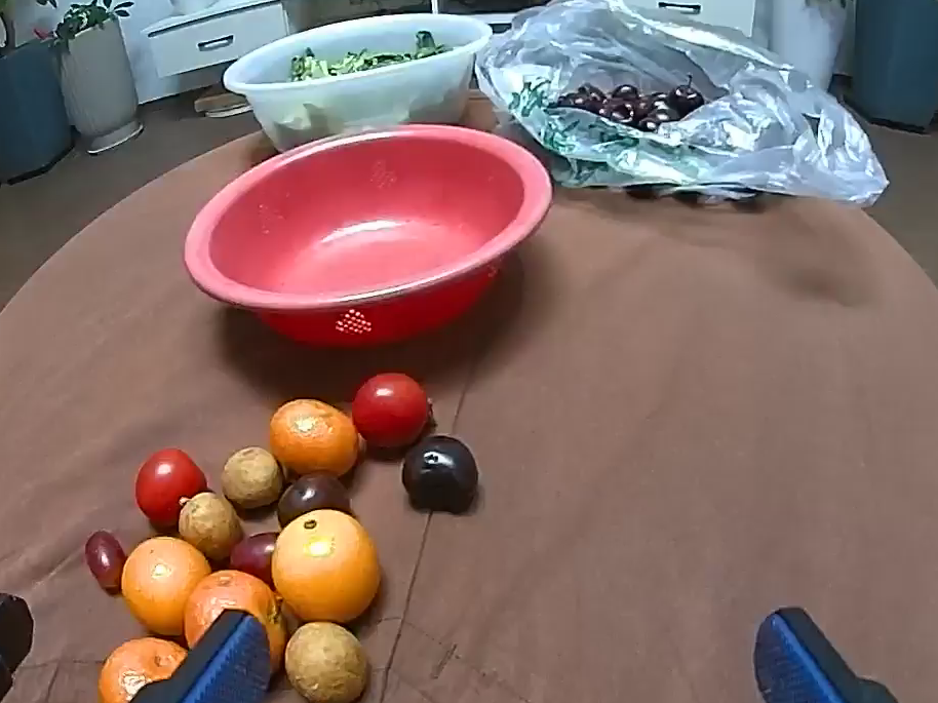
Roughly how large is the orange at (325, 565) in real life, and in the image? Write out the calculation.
True span ~ 3.7 cm
Endpoints: (325, 510), (325, 620)
Apparent span = 620 - 510 = 110 px
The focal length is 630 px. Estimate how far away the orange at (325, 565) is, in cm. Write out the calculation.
Distance from the camera = focal length * true span / apparent span = 630 * 3.7 / 110 = 21.2 cm
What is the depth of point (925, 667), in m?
0.189
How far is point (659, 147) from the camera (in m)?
0.354
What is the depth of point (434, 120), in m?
0.456
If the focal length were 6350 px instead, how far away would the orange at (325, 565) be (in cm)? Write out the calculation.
Distance from the camera = focal length * true span / apparent span = 6350 * 3.7 / 110 = 213.6 cm
